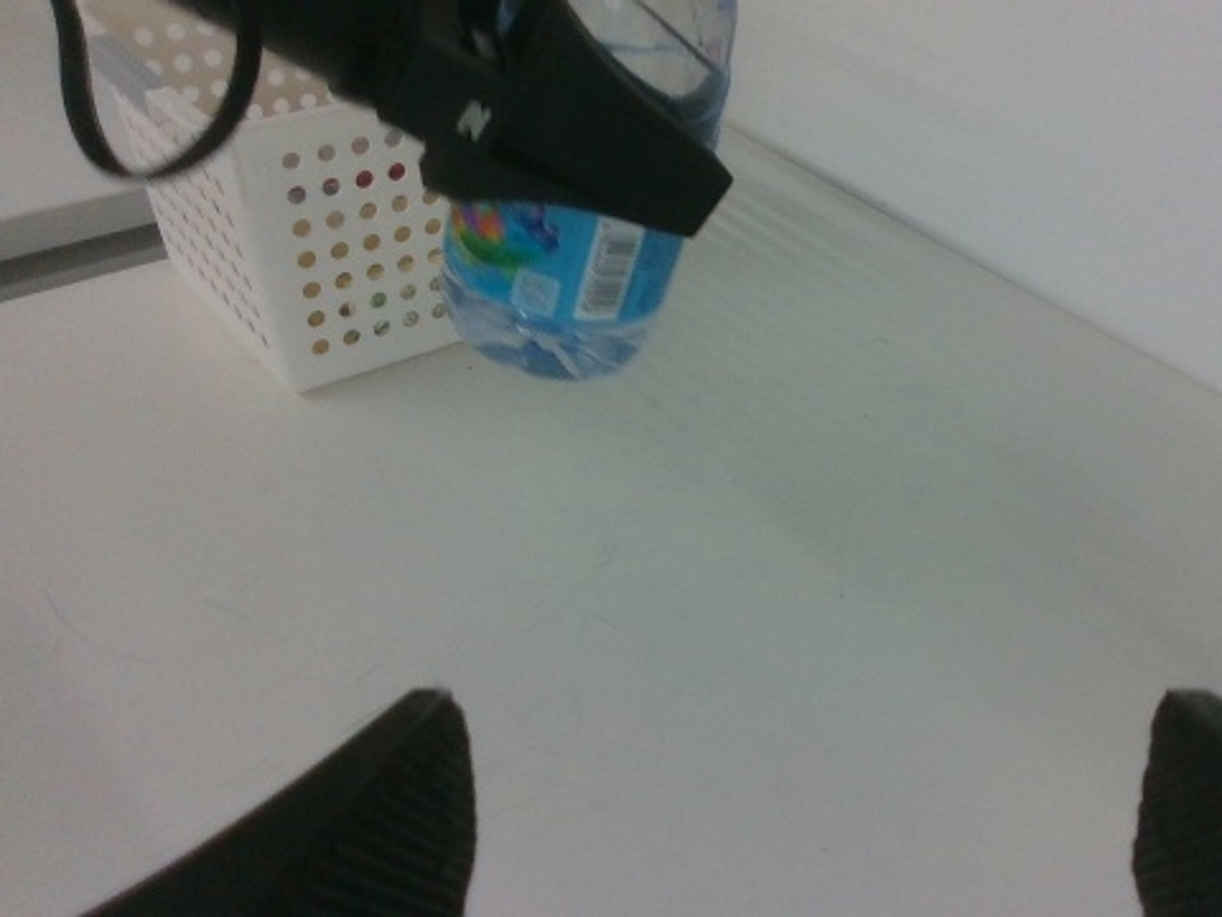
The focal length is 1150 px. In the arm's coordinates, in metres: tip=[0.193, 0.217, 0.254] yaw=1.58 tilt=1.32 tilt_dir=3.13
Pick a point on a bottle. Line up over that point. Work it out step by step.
Bottle: pixel (551, 276)
Where the gripper would land: below the picture
Offset right in the picture ~ -0.055 m
Offset up in the picture ~ 0.191 m
Picture right, in the arm's axes = (cos(yaw), sin(yaw)) = (cos(1.58), sin(1.58)) = (-0.009, 1.000)
Picture up, in the arm's axes = (-sin(yaw), cos(yaw)) = (-1.000, -0.009)
Move = offset right * picture right + offset up * picture up = -0.055 * (-0.009, 1.000) + 0.191 * (-1.000, -0.009) = (-0.191, -0.057) m
New position = tip + move = (0.193, 0.217) + (-0.191, -0.057) = (0.002, 0.160) m
Distance to move = sqrt((-0.191)**2 + (-0.057)**2) = 0.199 m
Already lined up (within 0.02 m)? 0.199 >= 0.02, so no
